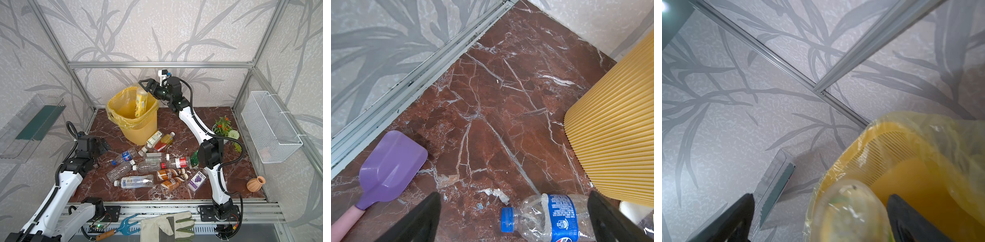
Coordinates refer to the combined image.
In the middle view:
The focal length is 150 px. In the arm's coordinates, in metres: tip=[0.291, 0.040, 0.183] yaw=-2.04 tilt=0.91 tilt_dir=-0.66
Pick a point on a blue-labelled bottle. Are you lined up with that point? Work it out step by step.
Blue-labelled bottle: at (552, 218)
Where the gripper would land, going straight down: (487, 193)
Gap right in the picture ≈ 0.095 m
Gap up in the picture ≈ -0.033 m
Picture right, in the arm's axes = (cos(yaw), sin(yaw)) = (cos(-2.04), sin(-2.04)) = (-0.452, -0.892)
Picture up, in the arm's axes = (-sin(yaw), cos(yaw)) = (0.892, -0.452)
Move = gap right × picture right + gap up × picture up = 0.095 × (-0.452, -0.892) + (-0.033) × (0.892, -0.452) = (-0.072, -0.070) m
Target = tip + move = (0.291, 0.040) + (-0.072, -0.070) = (0.219, -0.030) m
Distance to move = √((-0.072)² + (-0.070)²) = 0.100 m
Lined up (within 0.02 m)? 0.100 ≥ 0.02, so no
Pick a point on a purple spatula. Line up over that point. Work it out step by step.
Purple spatula: at (390, 165)
Where the gripper would land, going straight down: (487, 193)
Gap right in the picture ≈ -0.147 m
Gap up in the picture ≈ 0.036 m
Picture right, in the arm's axes = (cos(yaw), sin(yaw)) = (cos(-2.04), sin(-2.04)) = (-0.452, -0.892)
Picture up, in the arm's axes = (-sin(yaw), cos(yaw)) = (0.892, -0.452)
Move = gap right × picture right + gap up × picture up = -0.147 × (-0.452, -0.892) + 0.036 × (0.892, -0.452) = (0.099, 0.115) m
Target = tip + move = (0.291, 0.040) + (0.099, 0.115) = (0.390, 0.155) m
Distance to move = √(0.099² + 0.115²) = 0.152 m
Lined up to begin with (within 0.02 m)? 0.152 ≥ 0.02, so no
